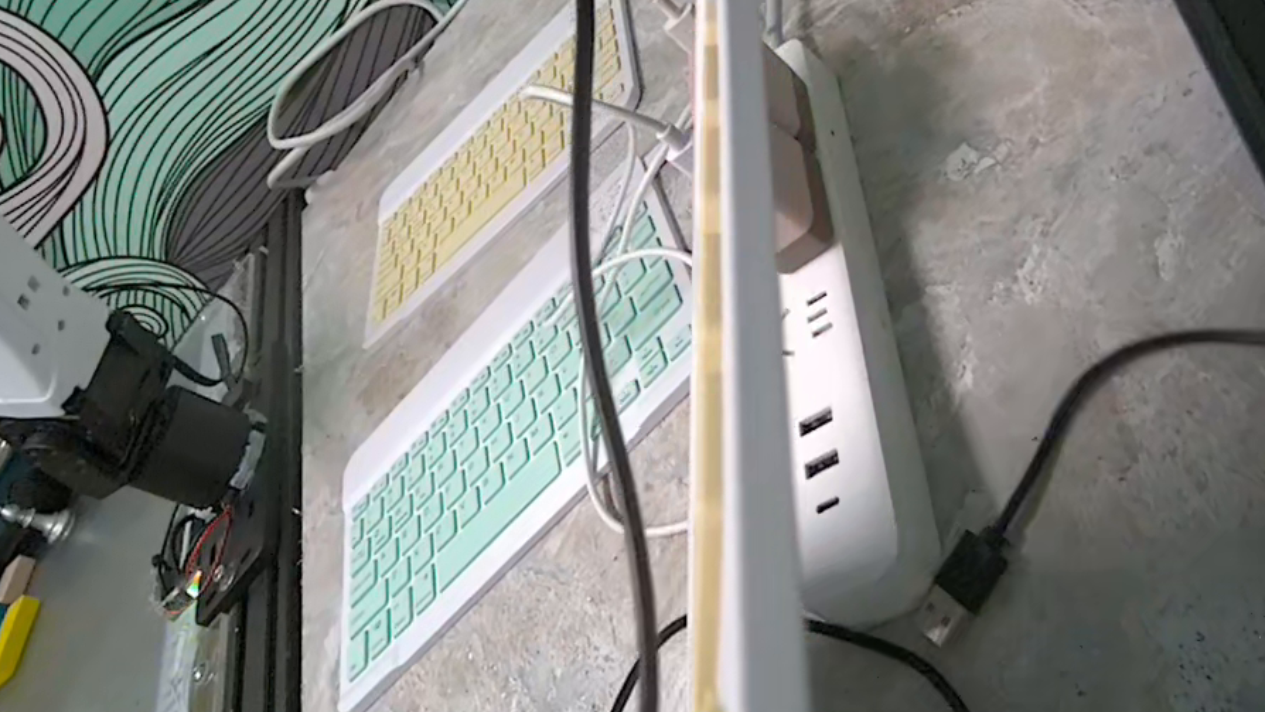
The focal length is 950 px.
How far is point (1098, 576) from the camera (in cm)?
24.5
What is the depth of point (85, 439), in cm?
55.4
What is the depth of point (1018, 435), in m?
0.278
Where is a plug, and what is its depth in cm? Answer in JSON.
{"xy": [969, 573], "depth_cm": 26.6}
